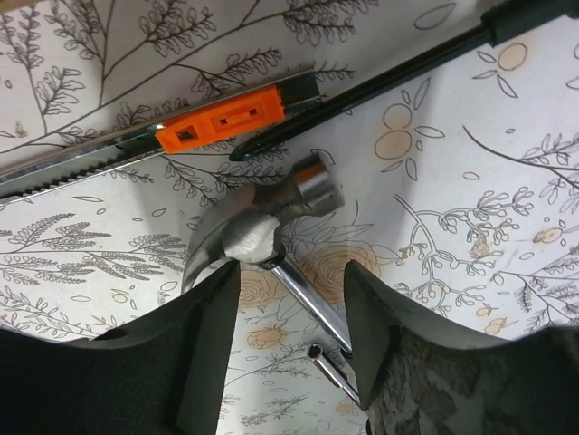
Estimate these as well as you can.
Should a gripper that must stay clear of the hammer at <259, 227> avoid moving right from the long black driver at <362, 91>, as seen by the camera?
no
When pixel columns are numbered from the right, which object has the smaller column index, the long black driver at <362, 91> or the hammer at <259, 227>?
the long black driver
